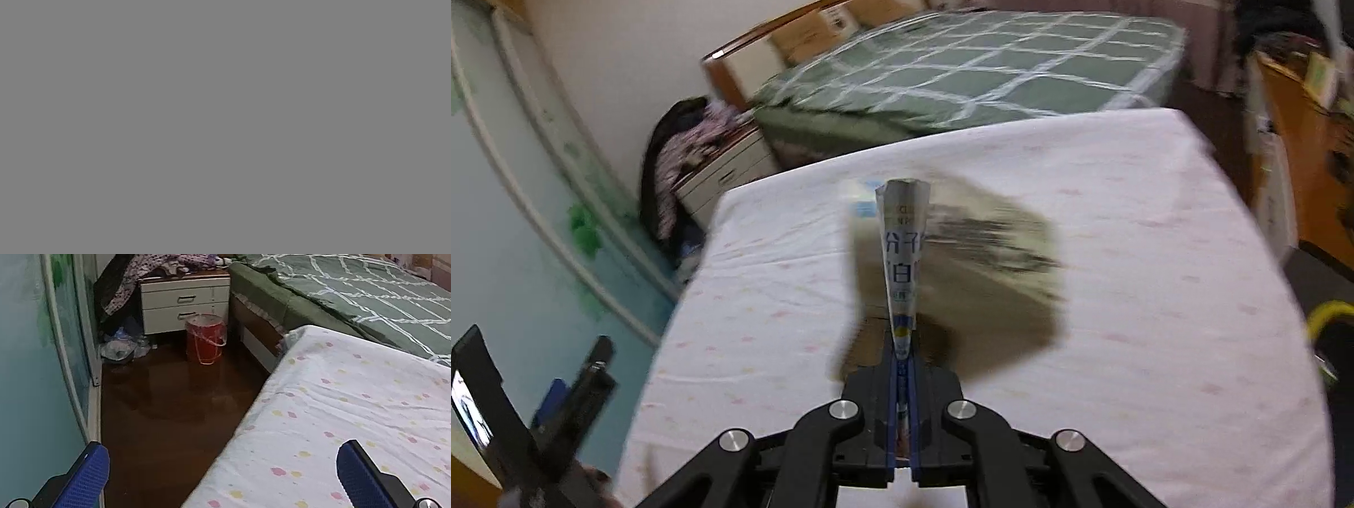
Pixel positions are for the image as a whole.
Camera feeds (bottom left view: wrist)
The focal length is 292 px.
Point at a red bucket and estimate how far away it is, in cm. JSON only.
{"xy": [205, 339], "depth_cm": 175.6}
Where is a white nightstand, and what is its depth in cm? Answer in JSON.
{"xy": [184, 301], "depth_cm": 185.3}
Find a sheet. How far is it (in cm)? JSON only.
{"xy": [317, 481], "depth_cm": 20.6}
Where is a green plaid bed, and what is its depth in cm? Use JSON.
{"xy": [388, 301], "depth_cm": 134.3}
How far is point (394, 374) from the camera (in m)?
0.326
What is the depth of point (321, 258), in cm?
191.5
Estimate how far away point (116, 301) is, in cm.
179.0
